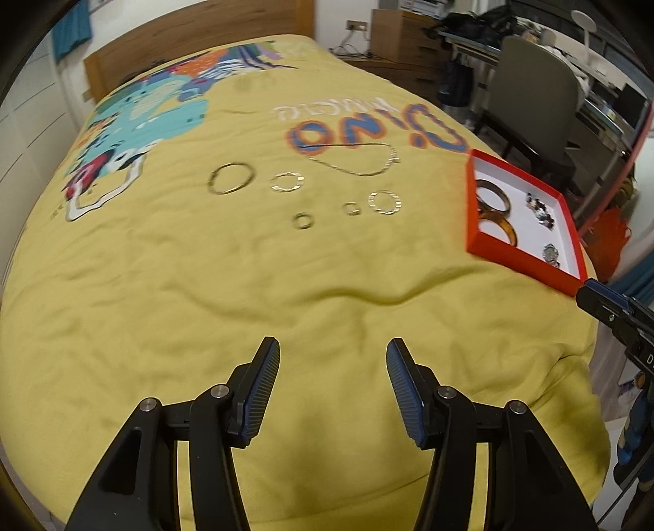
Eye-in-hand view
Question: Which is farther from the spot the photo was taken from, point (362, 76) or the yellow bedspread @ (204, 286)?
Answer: point (362, 76)

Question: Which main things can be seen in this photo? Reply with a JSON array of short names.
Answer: ["bed", "yellow sheet", "wooden headboard", "bangles", "rings", "necklace or chain", "red box", "chair", "desk", "drawers", "gripper jaws"]

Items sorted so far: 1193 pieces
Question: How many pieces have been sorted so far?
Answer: So far, 1193 pieces have been sorted.

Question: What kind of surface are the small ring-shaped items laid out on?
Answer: They are laid out on a bed covered with a yellow sheet.

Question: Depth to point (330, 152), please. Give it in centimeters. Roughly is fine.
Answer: 35

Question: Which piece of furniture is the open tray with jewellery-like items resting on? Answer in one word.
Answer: Bed

